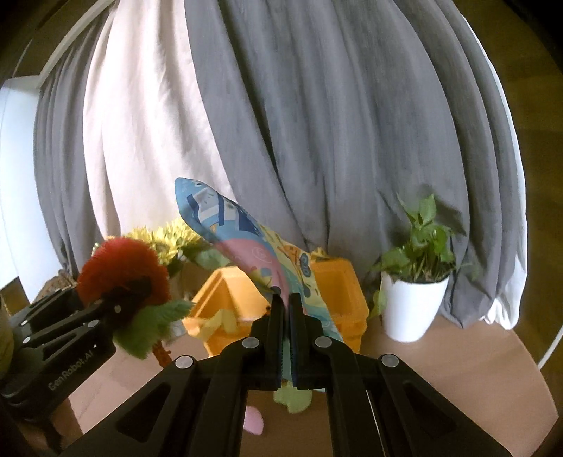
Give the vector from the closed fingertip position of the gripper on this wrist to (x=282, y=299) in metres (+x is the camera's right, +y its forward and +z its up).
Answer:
(-0.002, -0.014, 0.005)

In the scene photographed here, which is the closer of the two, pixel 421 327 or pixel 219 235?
pixel 219 235

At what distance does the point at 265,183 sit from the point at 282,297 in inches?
13.43

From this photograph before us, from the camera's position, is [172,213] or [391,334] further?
[172,213]

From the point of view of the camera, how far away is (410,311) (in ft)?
1.04

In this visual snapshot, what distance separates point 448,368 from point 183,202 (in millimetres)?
470

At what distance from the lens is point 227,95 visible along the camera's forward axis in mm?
358

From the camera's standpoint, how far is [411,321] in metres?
0.33

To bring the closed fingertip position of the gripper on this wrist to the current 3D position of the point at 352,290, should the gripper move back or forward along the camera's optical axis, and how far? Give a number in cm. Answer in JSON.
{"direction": "forward", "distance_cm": 20.6}

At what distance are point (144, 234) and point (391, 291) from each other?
0.50 meters

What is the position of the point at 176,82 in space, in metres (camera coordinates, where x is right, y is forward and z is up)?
(-0.269, 0.378, 0.396)

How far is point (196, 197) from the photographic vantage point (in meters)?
0.14

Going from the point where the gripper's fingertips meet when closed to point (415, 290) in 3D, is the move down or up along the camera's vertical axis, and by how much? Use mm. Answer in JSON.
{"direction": "down", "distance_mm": 42}

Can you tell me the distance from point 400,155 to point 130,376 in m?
0.73

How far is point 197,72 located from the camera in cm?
39.2

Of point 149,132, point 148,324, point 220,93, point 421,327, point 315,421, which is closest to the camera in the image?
point 148,324

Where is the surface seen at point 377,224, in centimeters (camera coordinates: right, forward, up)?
(19.9, 43.4, 3.6)

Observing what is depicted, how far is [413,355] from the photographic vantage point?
317 millimetres

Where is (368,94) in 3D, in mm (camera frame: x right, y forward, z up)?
(178, 357, 312)

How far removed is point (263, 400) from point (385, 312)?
0.901 ft

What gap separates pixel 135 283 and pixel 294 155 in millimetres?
368

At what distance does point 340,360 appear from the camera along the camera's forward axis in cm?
6.6

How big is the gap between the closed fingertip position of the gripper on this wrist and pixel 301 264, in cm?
3.5

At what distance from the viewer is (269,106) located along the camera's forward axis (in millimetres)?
367

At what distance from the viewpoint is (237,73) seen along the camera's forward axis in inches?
12.77

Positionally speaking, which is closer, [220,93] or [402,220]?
[220,93]

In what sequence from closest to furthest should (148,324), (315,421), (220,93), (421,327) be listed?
1. (148,324)
2. (315,421)
3. (421,327)
4. (220,93)
